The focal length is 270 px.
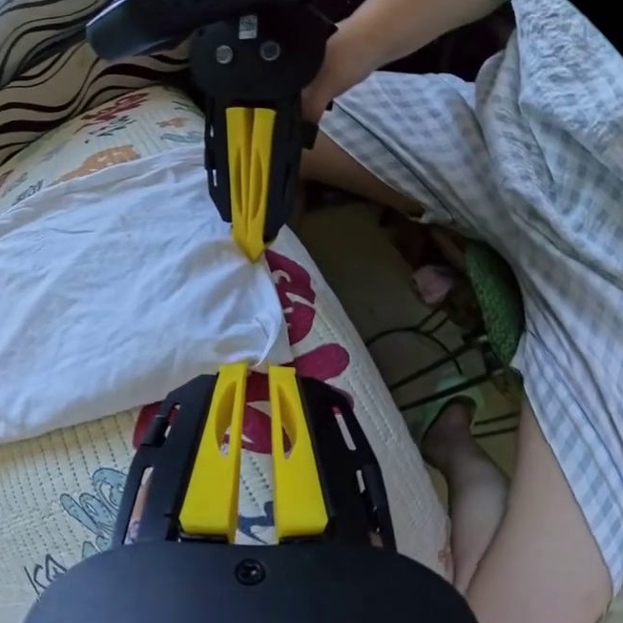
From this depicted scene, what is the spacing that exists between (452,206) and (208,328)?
10.63 inches

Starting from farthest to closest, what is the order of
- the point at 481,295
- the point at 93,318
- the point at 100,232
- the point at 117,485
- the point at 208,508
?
the point at 481,295, the point at 100,232, the point at 93,318, the point at 117,485, the point at 208,508

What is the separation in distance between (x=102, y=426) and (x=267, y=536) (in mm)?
135

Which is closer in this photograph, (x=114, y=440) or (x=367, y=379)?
(x=114, y=440)

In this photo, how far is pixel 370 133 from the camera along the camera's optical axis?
25.5 cm

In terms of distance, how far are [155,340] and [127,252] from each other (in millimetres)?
90

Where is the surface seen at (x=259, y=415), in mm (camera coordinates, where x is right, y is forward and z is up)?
(-31, 157, -65)

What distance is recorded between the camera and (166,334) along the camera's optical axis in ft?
0.516

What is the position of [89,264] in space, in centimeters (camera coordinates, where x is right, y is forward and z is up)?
(-17.3, 16.6, 4.6)

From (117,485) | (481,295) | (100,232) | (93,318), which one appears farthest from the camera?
(481,295)

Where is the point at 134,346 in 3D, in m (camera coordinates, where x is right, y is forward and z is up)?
(-0.114, 0.147, -0.020)

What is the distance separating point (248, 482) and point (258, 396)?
5.5cm

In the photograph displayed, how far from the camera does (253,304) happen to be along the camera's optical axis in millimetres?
187

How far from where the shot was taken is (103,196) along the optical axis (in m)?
0.213

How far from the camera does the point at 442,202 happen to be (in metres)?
0.271

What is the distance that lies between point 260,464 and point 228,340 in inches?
3.26

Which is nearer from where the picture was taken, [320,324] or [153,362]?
[153,362]

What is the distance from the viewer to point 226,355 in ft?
0.548

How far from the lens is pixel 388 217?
0.877 metres

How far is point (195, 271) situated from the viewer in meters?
0.185

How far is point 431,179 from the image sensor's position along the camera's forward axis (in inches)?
9.86

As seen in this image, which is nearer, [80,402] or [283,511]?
[283,511]
